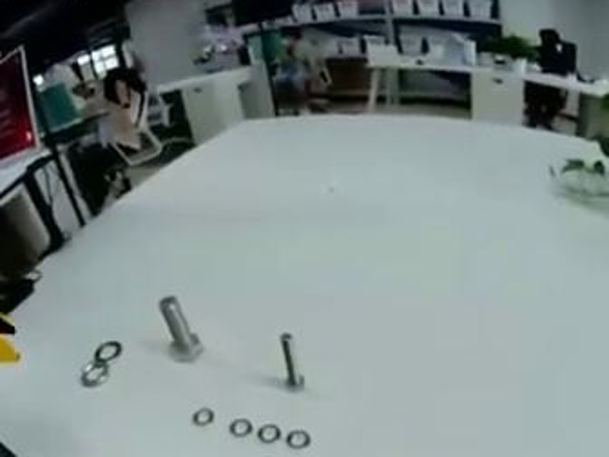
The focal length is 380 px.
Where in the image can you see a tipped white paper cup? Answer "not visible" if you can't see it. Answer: not visible
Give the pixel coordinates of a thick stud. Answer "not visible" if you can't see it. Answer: (178, 327)
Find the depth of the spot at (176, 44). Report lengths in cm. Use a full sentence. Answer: The range from the camera to the spot at (176, 44) is 517 cm.
